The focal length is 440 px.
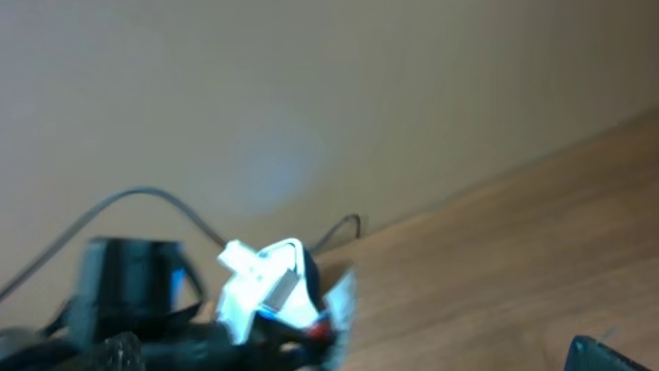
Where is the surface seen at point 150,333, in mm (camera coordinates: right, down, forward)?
(-138, 115, 343)

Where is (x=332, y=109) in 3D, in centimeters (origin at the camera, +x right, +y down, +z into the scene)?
(0.5, -11.1, 65.2)

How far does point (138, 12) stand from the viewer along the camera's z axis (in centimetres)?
58.7

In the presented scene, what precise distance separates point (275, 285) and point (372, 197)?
1.245ft

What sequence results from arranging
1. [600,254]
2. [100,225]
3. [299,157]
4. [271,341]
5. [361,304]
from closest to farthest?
[271,341], [600,254], [361,304], [299,157], [100,225]

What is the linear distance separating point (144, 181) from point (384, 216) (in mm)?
399

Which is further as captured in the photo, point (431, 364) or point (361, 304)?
point (361, 304)

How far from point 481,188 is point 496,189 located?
1.02 inches

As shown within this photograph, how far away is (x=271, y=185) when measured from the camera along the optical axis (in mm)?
723

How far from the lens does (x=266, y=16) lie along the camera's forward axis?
0.586 m

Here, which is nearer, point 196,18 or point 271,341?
point 271,341

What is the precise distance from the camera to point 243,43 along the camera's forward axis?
1.983ft

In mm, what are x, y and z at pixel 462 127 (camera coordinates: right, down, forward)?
(205, -89, 661)

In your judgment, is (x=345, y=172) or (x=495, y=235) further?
(x=345, y=172)

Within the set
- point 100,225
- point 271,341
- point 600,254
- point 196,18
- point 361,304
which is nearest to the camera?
point 271,341

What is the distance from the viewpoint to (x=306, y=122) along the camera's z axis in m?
0.662

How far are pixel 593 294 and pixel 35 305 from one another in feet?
3.148

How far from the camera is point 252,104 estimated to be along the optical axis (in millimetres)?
650

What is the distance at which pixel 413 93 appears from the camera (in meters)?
0.635

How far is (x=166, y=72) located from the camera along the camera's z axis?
62.7 cm

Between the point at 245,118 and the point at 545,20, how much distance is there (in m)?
0.441

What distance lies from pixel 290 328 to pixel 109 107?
44.9 centimetres

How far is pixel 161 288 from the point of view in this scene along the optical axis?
346mm
